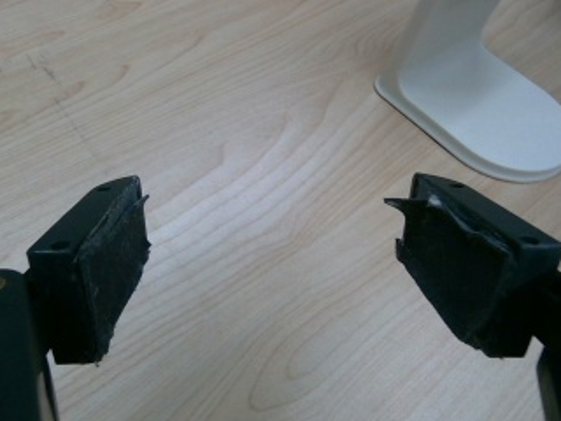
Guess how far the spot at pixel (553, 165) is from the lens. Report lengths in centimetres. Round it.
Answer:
Approximately 26 centimetres.
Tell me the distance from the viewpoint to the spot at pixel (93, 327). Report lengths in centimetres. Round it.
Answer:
Approximately 7 centimetres.
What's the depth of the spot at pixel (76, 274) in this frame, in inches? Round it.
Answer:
Approximately 3 inches.
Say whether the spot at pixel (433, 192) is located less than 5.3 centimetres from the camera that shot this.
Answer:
No.
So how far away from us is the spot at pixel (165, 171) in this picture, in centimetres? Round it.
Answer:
Approximately 22 centimetres.
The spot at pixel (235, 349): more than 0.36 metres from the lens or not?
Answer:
No.
